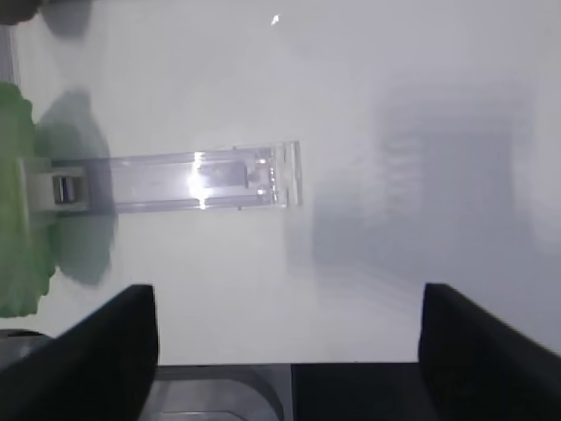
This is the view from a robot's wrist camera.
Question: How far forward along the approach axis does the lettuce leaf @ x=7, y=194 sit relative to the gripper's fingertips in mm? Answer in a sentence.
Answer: The fingertips would draw even with the lettuce leaf @ x=7, y=194 after a forward move of 115 millimetres.

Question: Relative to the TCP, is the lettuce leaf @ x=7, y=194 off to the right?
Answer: nope

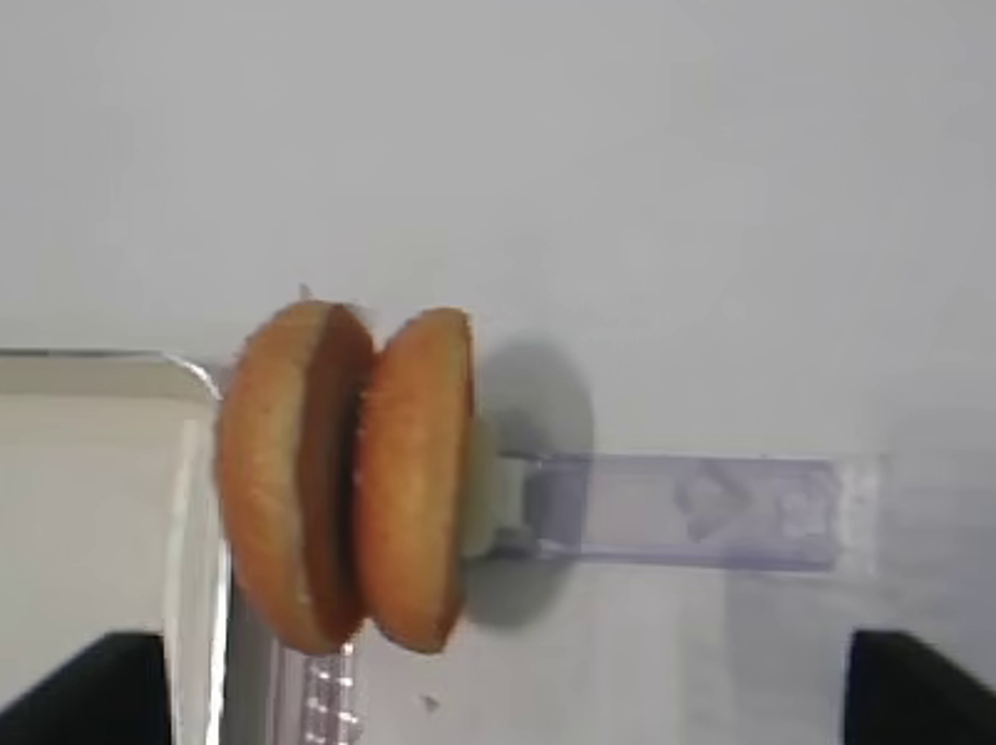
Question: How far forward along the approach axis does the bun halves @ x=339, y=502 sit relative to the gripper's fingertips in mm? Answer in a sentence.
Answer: The fingertips would draw even with the bun halves @ x=339, y=502 after a forward move of 171 millimetres.

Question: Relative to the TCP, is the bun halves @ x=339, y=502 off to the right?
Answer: nope

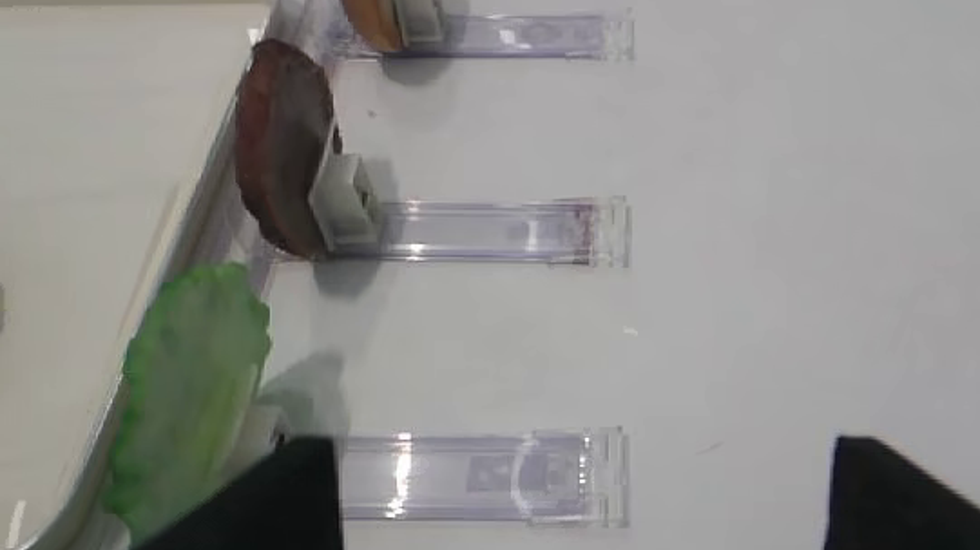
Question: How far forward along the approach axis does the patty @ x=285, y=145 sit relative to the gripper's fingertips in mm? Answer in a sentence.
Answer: The fingertips would draw even with the patty @ x=285, y=145 after a forward move of 251 millimetres.

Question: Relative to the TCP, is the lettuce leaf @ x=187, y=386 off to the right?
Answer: nope

